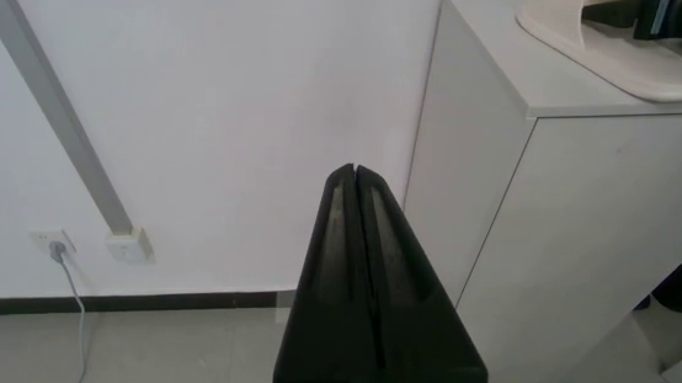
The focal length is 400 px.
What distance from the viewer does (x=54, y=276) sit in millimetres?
773

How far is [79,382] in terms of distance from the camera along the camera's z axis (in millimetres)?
767

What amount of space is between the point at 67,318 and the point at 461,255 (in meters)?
0.857

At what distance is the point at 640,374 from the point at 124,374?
3.140ft

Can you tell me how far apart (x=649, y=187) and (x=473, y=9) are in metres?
0.239

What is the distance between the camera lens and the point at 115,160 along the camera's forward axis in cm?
59.7

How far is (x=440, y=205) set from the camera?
0.504 meters

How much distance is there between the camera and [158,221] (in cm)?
69.0

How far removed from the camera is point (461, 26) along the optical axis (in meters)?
0.419

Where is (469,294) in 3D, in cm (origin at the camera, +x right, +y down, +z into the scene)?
(14.2, 11.5, 45.4)

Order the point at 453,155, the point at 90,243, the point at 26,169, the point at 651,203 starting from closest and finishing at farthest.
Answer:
the point at 651,203
the point at 453,155
the point at 26,169
the point at 90,243

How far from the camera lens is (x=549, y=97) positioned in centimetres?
30.1

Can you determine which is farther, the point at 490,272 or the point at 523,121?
the point at 490,272

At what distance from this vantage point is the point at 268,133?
58.9 cm

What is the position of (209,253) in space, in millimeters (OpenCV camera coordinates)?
(-252, 119, 761)

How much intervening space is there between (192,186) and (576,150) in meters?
0.533

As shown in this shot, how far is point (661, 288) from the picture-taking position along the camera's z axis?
0.620 meters

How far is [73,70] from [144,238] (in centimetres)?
31.7

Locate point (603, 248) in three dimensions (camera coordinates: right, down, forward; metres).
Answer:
(0.266, 0.058, 0.419)

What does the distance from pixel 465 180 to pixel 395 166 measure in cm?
23.3

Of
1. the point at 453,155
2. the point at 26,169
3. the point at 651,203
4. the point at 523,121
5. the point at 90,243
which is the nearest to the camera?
the point at 523,121

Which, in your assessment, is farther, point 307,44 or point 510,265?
point 307,44

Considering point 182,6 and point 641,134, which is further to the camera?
point 182,6
